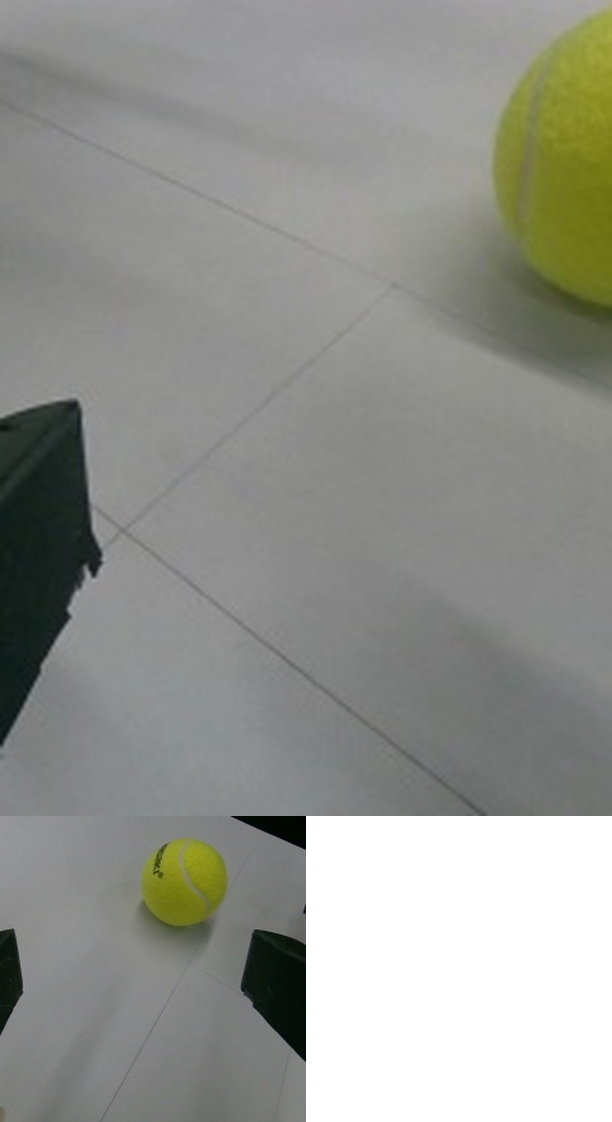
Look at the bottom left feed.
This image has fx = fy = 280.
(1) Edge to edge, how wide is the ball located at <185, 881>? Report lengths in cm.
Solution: roughly 6.1 centimeters
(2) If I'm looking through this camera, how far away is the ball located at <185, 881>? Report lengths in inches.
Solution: 7.5 inches, roughly.
